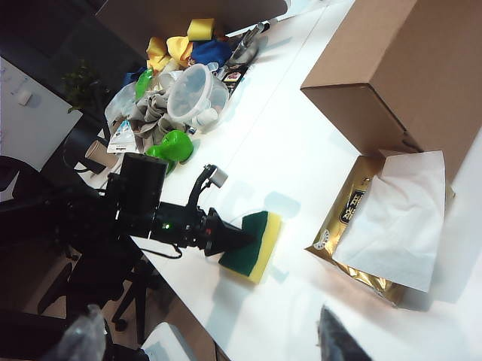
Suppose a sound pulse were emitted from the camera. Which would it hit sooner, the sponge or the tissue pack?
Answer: the tissue pack
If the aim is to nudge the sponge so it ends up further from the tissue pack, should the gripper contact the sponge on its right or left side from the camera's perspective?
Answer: right
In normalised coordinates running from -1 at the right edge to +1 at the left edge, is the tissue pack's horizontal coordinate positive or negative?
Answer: negative
